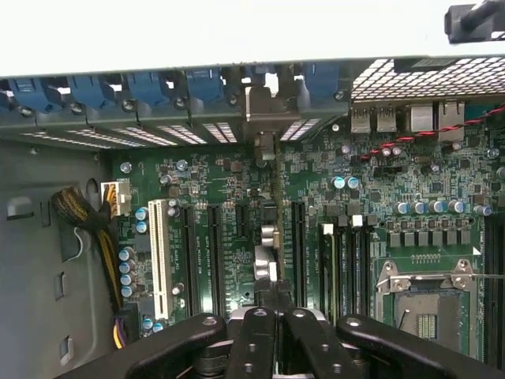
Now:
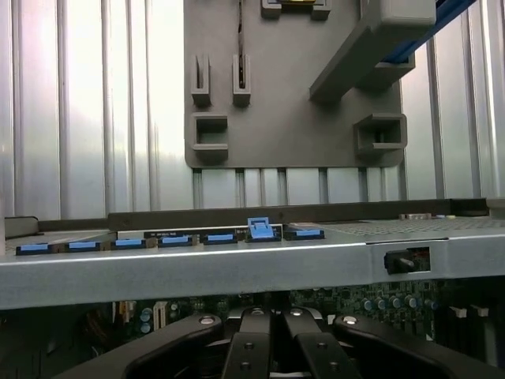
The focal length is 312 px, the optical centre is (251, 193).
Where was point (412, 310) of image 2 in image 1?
[457, 218]
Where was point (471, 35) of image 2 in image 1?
out of view
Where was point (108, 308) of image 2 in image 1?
[94, 196]
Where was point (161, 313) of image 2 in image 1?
[157, 209]
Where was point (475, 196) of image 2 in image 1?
out of view
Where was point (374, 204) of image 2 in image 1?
hidden
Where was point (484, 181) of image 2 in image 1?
out of view
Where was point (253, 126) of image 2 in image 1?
out of view
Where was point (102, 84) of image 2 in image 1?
out of view
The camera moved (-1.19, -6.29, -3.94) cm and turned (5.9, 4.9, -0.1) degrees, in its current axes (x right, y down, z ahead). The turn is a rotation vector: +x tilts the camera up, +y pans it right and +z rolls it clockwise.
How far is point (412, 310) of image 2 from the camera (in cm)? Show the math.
Match in image 1: (457, 218)
Lens distortion: small
Corrected for the turn = (457, 218) rotated by (-5.9, -4.9, 0.1) degrees = (423, 249)
Shift in y = 249 - 310 = -61 px
Pixels from centre = 249 - 193 = 56 px
Depth = (focal length · move down - pixels from centre · move ahead) / shift = (312 · (-6.29) - 56 · (-3.94)) / (-61) = (-1962.48 - (-220.64)) / (-61) = -1741.84 / (-61) = 28.6 cm
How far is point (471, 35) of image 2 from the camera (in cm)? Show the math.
Match in image 1: out of view, so can't triangulate
Depth by eye ≈ 32.1 cm
